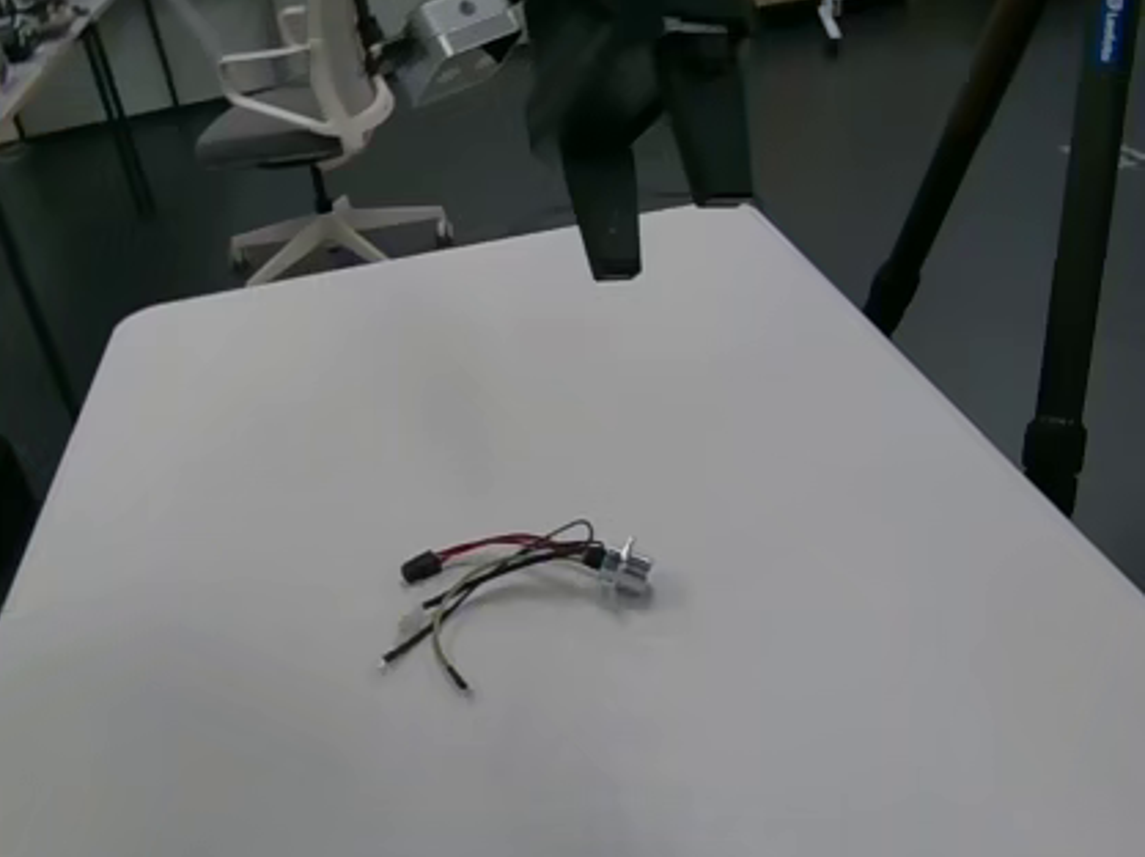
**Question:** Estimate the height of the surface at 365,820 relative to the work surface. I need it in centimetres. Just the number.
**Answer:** 0

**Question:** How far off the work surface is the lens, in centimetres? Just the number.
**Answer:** 46

